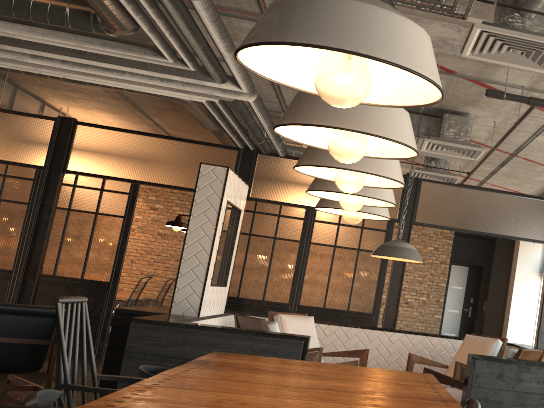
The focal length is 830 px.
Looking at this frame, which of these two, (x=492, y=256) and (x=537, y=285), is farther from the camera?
(x=492, y=256)

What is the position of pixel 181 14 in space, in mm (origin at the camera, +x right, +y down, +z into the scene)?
(-512, -1157, 5637)

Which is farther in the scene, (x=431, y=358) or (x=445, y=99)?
(x=431, y=358)

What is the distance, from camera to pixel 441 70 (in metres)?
6.95

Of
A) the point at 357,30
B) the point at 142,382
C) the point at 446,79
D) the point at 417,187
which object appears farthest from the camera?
the point at 417,187

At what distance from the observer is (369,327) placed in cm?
979

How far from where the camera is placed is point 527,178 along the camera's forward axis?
11.5m

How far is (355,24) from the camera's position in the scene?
1395 mm

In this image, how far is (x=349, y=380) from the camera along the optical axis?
398cm

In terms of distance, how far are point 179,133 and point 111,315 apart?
2785 mm

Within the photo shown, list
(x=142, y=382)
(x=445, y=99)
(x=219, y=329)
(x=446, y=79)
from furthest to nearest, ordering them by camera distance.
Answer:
(x=445, y=99) → (x=446, y=79) → (x=219, y=329) → (x=142, y=382)

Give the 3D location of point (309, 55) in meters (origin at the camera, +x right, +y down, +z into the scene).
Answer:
(0.07, -0.29, 1.69)

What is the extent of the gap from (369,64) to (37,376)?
27.9ft

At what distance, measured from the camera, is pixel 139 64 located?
7350 millimetres

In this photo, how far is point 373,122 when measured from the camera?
2050 millimetres

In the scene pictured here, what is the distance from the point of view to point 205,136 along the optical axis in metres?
13.0

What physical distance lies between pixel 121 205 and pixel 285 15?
35.3 ft

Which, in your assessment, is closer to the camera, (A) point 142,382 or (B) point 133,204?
(A) point 142,382

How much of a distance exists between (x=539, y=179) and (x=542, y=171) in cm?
71

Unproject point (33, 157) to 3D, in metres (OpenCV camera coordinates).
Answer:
(-2.50, -0.53, 11.10)

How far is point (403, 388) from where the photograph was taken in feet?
12.6

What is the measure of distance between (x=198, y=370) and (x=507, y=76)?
3.38m

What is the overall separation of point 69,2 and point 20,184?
5.89 metres
